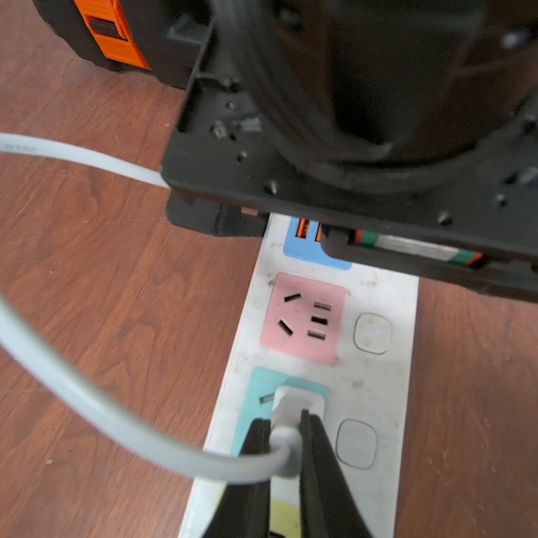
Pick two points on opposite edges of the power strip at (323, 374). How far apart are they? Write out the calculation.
Actual size ≈ 7.9 cm
Edges: (231, 348), (407, 398)
Apparent size = √((407 - 231)² + (398 - 348)²) = 183 px
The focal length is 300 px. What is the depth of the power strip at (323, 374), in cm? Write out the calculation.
Distance from the camera = focal length · actual size / apparent size = 300 · 7.9 / 183 = 13.0 cm
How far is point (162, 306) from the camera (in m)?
0.177
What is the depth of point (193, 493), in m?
0.121
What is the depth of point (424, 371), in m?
0.155
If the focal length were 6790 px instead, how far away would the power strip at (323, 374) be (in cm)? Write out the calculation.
Distance from the camera = focal length · actual size / apparent size = 6790 · 7.9 / 183 = 293.1 cm
